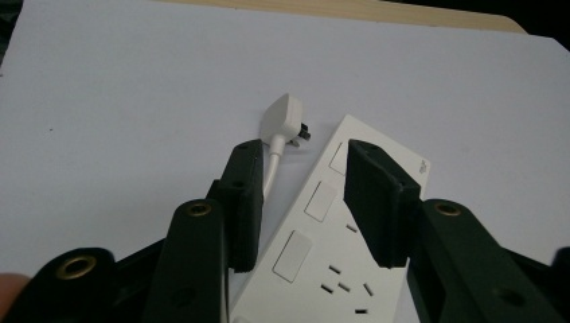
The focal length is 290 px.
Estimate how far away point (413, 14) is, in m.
0.530
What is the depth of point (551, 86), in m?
0.441
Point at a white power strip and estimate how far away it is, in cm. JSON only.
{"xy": [317, 281], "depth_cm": 17.1}
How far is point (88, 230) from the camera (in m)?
0.178
